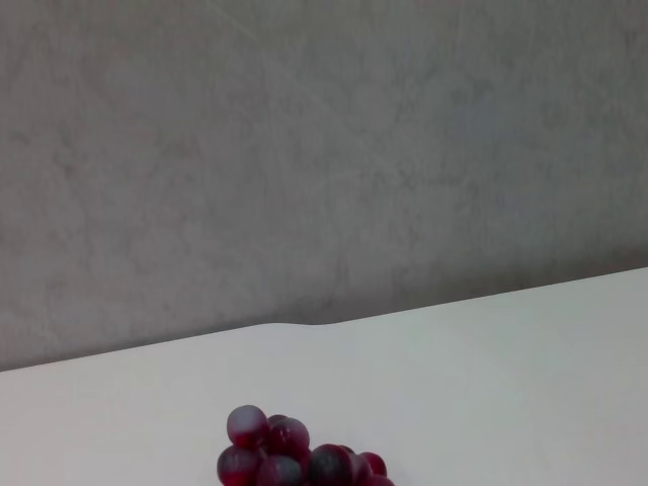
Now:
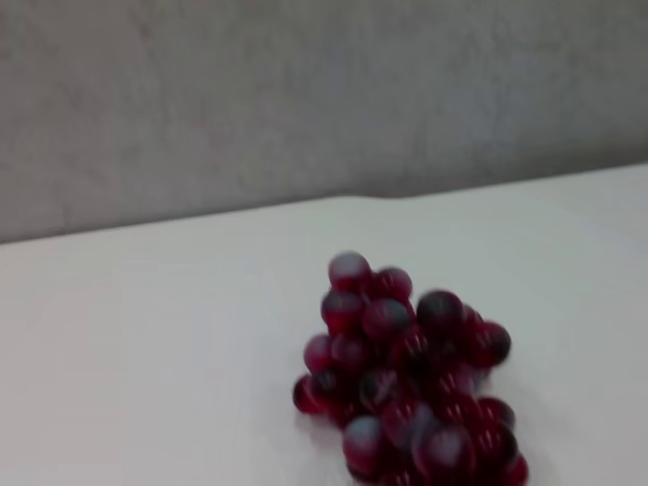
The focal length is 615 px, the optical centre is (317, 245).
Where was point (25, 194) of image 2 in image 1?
out of view
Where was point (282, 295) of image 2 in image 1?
[199, 435]
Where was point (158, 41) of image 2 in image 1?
[84, 182]
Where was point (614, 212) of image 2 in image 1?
[518, 336]
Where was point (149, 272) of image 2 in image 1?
[65, 413]
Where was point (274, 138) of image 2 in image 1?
[200, 268]
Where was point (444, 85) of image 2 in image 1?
[360, 217]
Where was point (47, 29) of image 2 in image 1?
out of view
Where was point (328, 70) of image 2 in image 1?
[250, 205]
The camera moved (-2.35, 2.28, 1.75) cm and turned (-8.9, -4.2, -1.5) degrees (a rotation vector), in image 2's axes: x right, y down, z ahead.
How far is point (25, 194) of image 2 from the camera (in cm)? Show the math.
Same point in image 1: out of view, so can't triangulate
Depth by eye ≈ 48.9 cm
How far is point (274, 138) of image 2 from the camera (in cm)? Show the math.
Same point in image 1: (200, 268)
Lens distortion: small
Corrected for the turn = (200, 268) rotated by (8.9, 4.2, 1.5) degrees = (246, 170)
Shift in y = 170 − 138 = 32 px
Pixels from centre = 170 − 245 = -75 px
Depth = (focal length × move down − pixels from centre × move ahead) / shift = (615 × 2.28 − (-75) × 1.75) / 32 = (1402.2 − (-131.25)) / 32 = 1533.45 / 32 = 47.9 cm
